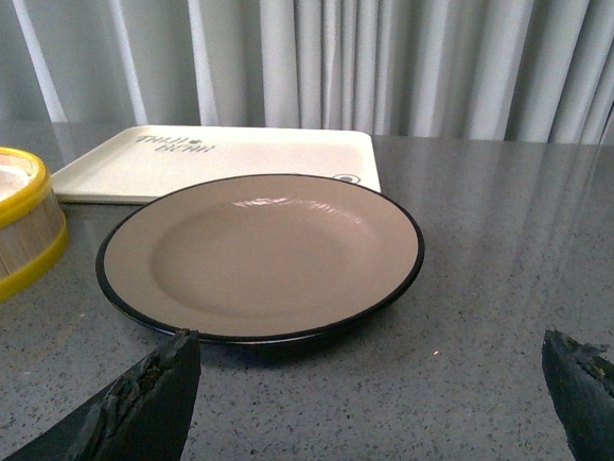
The image puts the yellow-rimmed wooden steamer basket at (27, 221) at a depth of 32.5 centimetres.
The side-to-side move that centers the gripper on the yellow-rimmed wooden steamer basket is 24.3 centimetres to the left.
To grasp the plate at (253, 258), the jaws have to slide left.
Only counting the approach direction, the plate at (253, 258) is forward of the fingertip plane by 21.8 centimetres.
